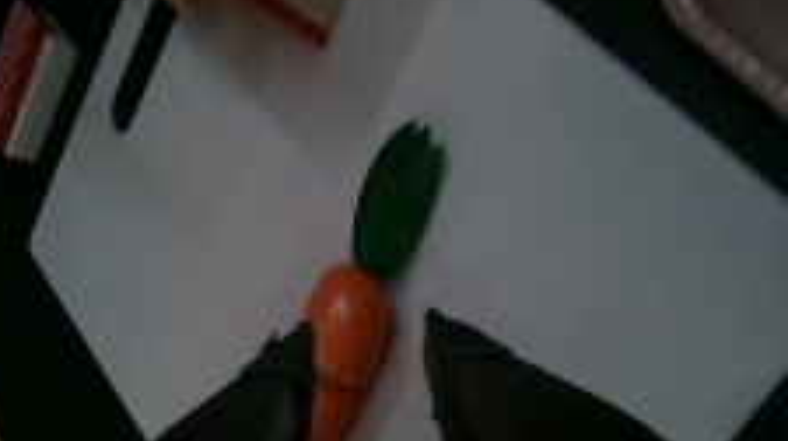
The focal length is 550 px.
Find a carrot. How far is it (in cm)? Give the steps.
Position in the image: (348, 309)
Endpoints: (317, 285), (389, 311)
Apparent span = sqrt((389 - 317)^2 + (311 - 285)^2) = 77 px
Physical span: about 3.4 cm
Depth = focal length * physical span / apparent span = 550 * 3.4 / 77 = 24.3 cm
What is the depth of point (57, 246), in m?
0.37
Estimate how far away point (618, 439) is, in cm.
8.2
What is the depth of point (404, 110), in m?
0.26
